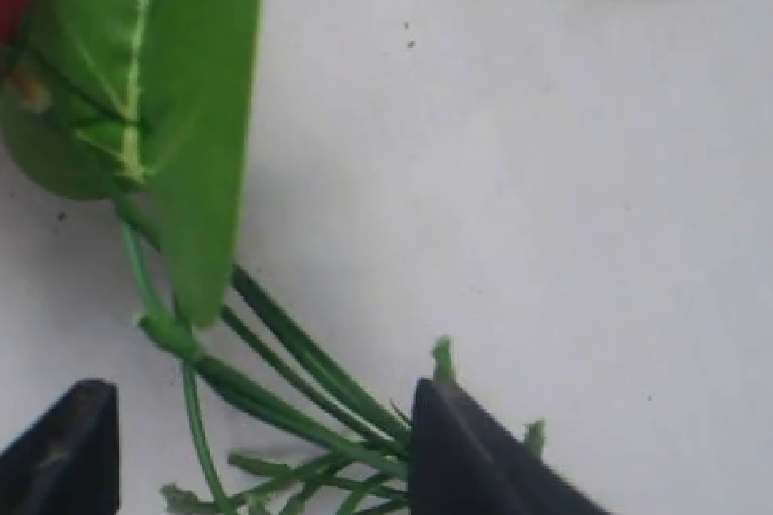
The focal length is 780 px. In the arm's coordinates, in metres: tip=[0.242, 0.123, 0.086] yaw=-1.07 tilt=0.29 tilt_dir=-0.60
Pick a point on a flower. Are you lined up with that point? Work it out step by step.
Flower: pixel (148, 118)
Where the gripper would land: (171, 268)
Gap right in the picture ~ -0.017 m
Gap up in the picture ~ 0.048 m
Picture right, in the arm's axes = (cos(yaw), sin(yaw)) = (cos(-1.07), sin(-1.07)) = (0.480, -0.877)
Picture up, in the arm's axes = (-sin(yaw), cos(yaw)) = (0.877, 0.480)
Move = gap right * picture right + gap up * picture up = -0.017 * (0.480, -0.877) + 0.048 * (0.877, 0.480) = (0.034, 0.038) m
New position = tip + move = (0.242, 0.123) + (0.034, 0.038) = (0.276, 0.161) m
Distance to move = sqrt(0.034**2 + 0.038**2) = 0.051 m
Lined up (within 0.02 m)? 0.051 >= 0.02, so no
